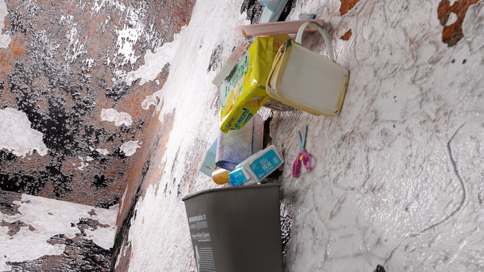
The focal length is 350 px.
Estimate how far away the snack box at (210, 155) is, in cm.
118.5
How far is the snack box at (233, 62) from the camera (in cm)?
97.2
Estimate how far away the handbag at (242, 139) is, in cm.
100.2
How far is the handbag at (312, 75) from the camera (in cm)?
73.1
